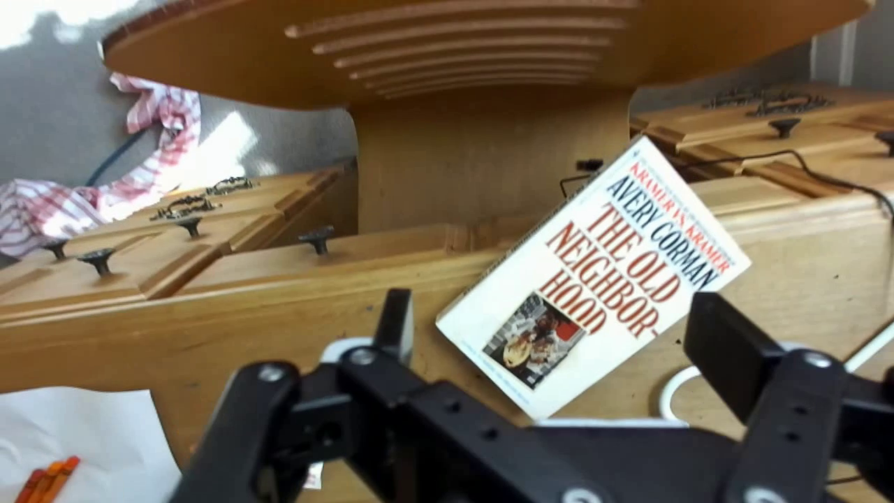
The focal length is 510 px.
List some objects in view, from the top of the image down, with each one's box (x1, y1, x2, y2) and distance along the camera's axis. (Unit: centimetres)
- wooden chair: [102, 0, 872, 232]; 65.4 cm
- red checkered cloth: [0, 73, 200, 257]; 109.7 cm
- white paperback book: [437, 138, 750, 420]; 32.5 cm
- white cable: [659, 342, 805, 426]; 36.8 cm
- white paper sheet: [0, 387, 180, 503]; 40.5 cm

